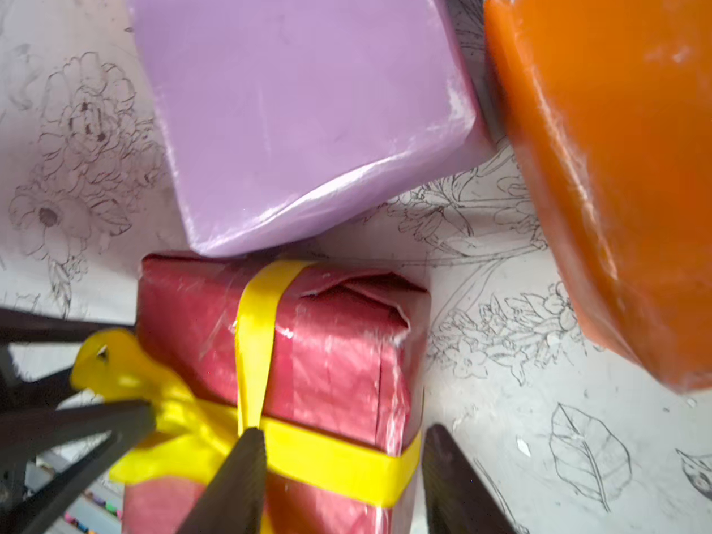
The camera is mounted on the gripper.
Q1. Cutting the print down the middle and keeping only the right piece, would you still have most of the tied yellow bow at (199, 427)? Answer in JSON.
A1. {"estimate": "no"}

Q2. If the photo were mistakenly rotated 180 degrees and then flipped top-to-bottom, which side of centre would the plain orange box at (693, 51) be on, right or left? Answer in JSON.
A2. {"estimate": "left"}

